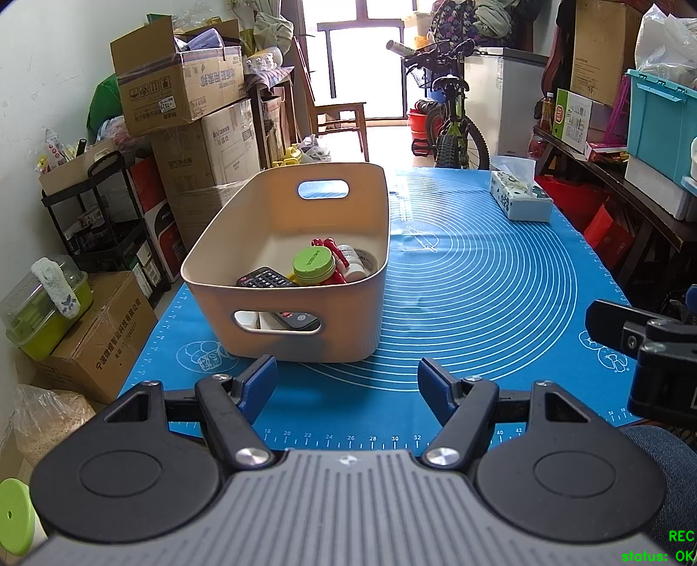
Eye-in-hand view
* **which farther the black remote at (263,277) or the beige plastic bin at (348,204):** the beige plastic bin
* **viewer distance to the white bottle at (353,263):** 40.3 centimetres
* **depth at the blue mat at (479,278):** 42.2 centimetres
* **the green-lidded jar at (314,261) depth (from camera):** 36.7 centimetres
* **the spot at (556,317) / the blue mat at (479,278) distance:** 12.0 centimetres
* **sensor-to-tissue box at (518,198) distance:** 50.9 centimetres
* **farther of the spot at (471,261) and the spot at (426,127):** the spot at (426,127)
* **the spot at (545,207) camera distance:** 50.9 centimetres
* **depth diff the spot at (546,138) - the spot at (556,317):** 75.2 centimetres
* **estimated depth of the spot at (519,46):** 153.0 centimetres
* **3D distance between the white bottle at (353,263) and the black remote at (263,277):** 11.4 centimetres
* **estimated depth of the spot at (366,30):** 243.9 centimetres
